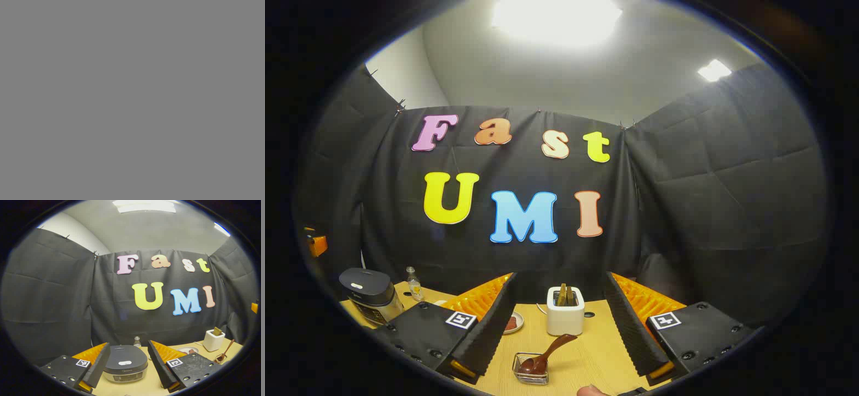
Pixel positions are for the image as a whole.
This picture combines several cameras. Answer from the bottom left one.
**Question:** the depth at the surface at (89, 257)? Tell me briefly.
**Answer:** About 110.6 centimetres from the camera.

**Question:** Distance of the surface at (115, 256) from the lens? Tell me briefly.
**Answer:** Roughly 116.8 centimetres from the viewpoint.

**Question:** Tell me how far into the scene the surface at (86, 333) sits, measured from the camera. Tell me briefly.
**Answer:** Somewhere near 84.5 centimetres.

**Question:** what depth is the surface at (168, 310) at
Tell me briefly.
**Answer:** The surface at (168, 310) sits about 86.3 centimetres away.

**Question:** How far is the surface at (107, 268) from where the picture was taken? Tell me briefly.
**Answer:** Looks like 112.7 centimetres.

